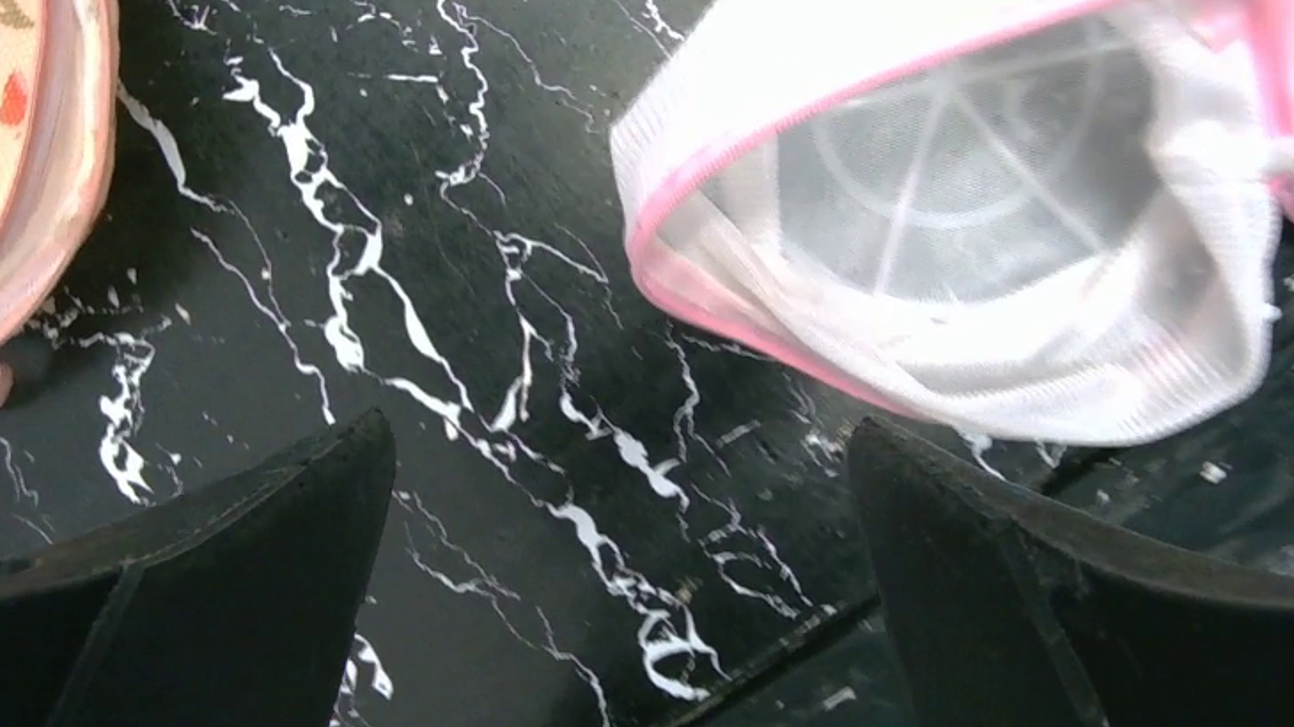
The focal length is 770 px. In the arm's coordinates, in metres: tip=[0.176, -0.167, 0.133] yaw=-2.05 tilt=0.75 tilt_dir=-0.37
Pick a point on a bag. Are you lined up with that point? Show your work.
Bag: pixel (6, 6)
Spot straight below the gripper: (657, 337)
Error right in the image ≈ -0.203 m
Error up in the image ≈ 0.106 m
Image right, in the arm's axes = (cos(yaw), sin(yaw)) = (cos(-2.05), sin(-2.05)) = (-0.461, -0.887)
Image up, in the arm's axes = (-sin(yaw), cos(yaw)) = (0.887, -0.461)
Move = error right × image right + error up × image up = -0.203 × (-0.461, -0.887) + 0.106 × (0.887, -0.461) = (0.188, 0.131) m
Goal = tip + move = (0.176, -0.167) + (0.188, 0.131) = (0.364, -0.036) m
Length of the move = √(0.188² + 0.131²) = 0.229 m
Lined up (within 0.02 m)? 0.229 ≥ 0.02, so no
